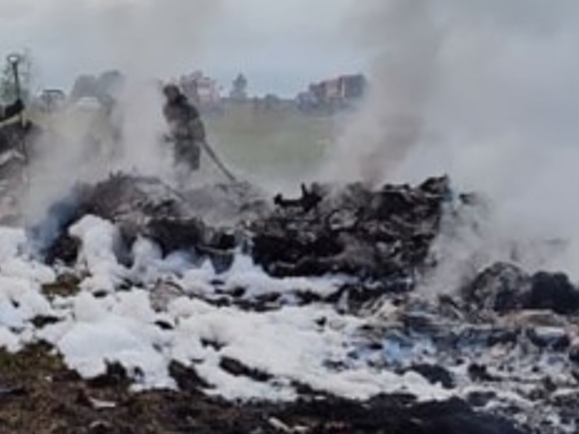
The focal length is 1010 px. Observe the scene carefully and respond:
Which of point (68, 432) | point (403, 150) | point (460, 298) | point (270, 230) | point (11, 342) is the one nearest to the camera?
point (68, 432)

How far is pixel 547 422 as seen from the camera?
706 centimetres

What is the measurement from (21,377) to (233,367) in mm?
1660

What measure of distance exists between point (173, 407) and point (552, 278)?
456 cm

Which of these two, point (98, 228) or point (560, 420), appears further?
point (98, 228)

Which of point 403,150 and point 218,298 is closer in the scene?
point 218,298

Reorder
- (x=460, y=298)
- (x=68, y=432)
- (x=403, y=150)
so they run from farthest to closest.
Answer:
(x=403, y=150), (x=460, y=298), (x=68, y=432)

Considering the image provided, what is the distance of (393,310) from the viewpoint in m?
10.1

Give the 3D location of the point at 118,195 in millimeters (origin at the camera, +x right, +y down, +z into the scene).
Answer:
(-2317, -280, 13531)

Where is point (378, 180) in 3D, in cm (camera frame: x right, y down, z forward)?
(152, -65, 1841)

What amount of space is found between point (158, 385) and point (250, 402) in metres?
0.75

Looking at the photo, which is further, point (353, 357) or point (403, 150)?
point (403, 150)

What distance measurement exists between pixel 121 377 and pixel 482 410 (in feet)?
8.42

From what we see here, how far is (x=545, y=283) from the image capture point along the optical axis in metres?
10.1

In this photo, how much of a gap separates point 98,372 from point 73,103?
38.9 ft

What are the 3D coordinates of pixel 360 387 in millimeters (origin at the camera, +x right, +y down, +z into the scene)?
(491, 1235, 7599)

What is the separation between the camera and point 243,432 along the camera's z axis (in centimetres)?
648

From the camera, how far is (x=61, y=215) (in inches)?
513

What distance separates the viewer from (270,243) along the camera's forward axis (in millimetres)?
12192

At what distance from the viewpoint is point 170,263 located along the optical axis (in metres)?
11.9

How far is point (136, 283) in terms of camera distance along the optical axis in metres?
11.1

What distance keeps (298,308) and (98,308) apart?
226 cm

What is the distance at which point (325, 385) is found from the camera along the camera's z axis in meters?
7.62
